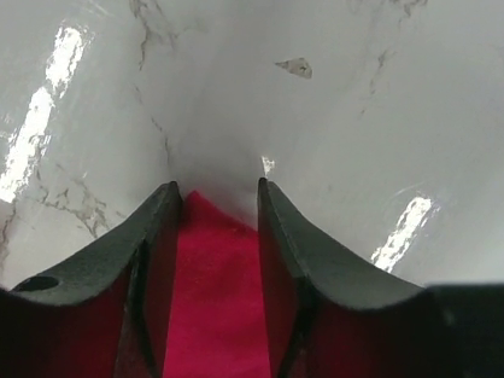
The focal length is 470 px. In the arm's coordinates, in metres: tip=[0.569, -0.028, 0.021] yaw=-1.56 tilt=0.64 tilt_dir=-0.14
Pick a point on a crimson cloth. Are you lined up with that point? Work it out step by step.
Crimson cloth: pixel (216, 371)
Going straight down, the gripper lands at: (214, 189)
Error right in the image ≈ 0.000 m
Error up in the image ≈ -0.071 m
Image right, in the arm's axes = (cos(yaw), sin(yaw)) = (cos(-1.56), sin(-1.56)) = (0.011, -1.000)
Image up, in the arm's axes = (-sin(yaw), cos(yaw)) = (1.000, 0.011)
Move = error right × image right + error up × image up = 0.000 × (0.011, -1.000) + (-0.071) × (1.000, 0.011) = (-0.071, -0.001) m
New position = tip + move = (0.569, -0.028) + (-0.071, -0.001) = (0.498, -0.029) m
Length of the move = √((-0.071)² + (-0.001)²) = 0.071 m
Lined up (within 0.02 m)? 0.071 ≥ 0.02, so no
